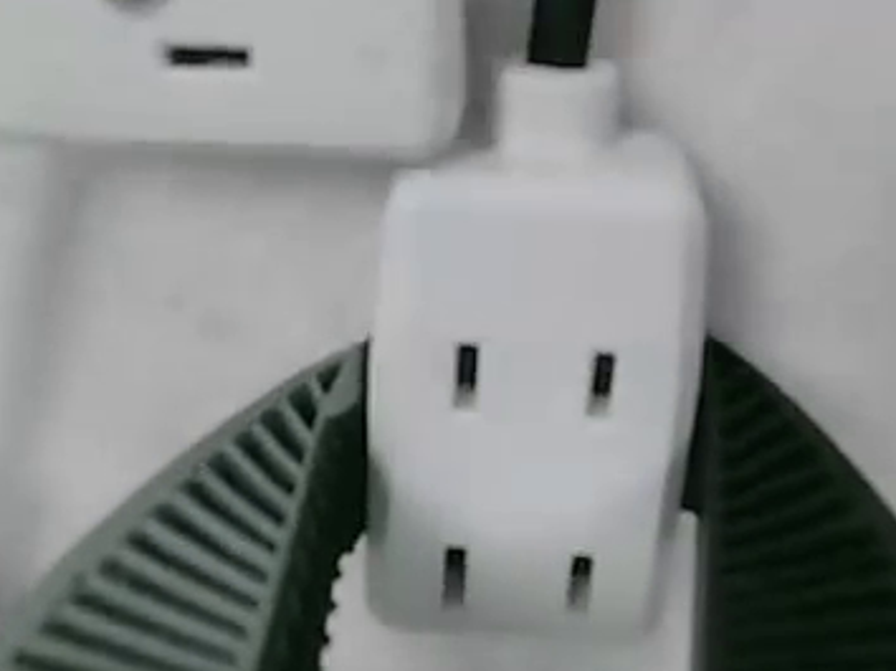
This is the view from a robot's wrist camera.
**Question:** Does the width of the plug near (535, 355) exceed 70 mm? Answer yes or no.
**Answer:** no

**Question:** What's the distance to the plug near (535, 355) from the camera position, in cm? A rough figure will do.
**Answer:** about 10 cm

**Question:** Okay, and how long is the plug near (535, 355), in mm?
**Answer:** about 53 mm

